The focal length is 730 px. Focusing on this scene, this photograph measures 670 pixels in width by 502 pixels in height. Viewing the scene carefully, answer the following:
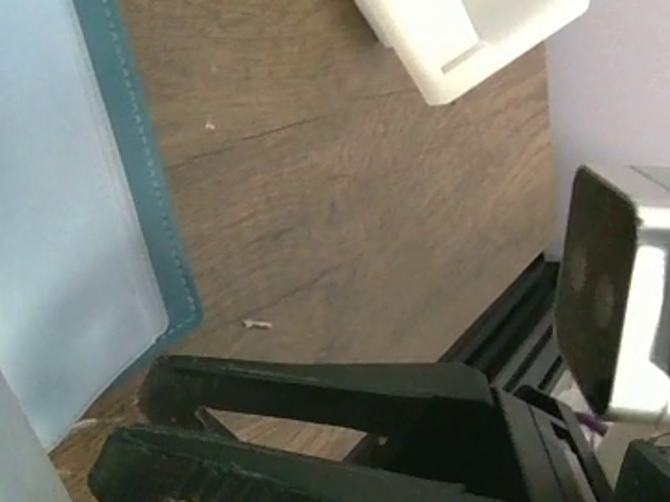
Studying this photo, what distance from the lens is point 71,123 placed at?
0.162 m

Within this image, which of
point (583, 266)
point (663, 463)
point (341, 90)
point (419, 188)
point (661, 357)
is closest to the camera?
point (663, 463)

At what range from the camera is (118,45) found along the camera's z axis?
17.1cm

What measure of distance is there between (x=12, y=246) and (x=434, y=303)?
248 mm

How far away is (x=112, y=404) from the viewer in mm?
193

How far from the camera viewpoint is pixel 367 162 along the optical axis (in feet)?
0.998

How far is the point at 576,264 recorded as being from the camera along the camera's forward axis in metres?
0.152

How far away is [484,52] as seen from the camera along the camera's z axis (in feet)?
0.918

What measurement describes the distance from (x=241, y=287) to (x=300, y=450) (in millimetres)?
73

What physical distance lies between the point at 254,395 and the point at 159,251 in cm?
4.9

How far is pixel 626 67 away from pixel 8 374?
49.6cm

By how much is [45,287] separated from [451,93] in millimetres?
182

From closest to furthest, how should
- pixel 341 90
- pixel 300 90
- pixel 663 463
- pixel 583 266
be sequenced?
pixel 663 463 < pixel 583 266 < pixel 300 90 < pixel 341 90

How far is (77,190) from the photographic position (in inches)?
6.50

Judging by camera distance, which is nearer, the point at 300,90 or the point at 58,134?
the point at 58,134

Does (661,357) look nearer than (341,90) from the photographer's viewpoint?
Yes

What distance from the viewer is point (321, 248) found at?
0.912 feet

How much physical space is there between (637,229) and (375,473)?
0.062 m

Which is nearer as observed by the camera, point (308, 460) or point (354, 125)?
point (308, 460)

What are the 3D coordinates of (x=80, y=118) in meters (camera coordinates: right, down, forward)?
(-0.059, -0.031, 0.164)

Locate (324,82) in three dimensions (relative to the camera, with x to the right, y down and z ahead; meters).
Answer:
(-0.004, -0.064, 0.275)

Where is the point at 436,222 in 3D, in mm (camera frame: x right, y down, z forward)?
(49, -14, 365)

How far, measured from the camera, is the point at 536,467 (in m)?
0.152
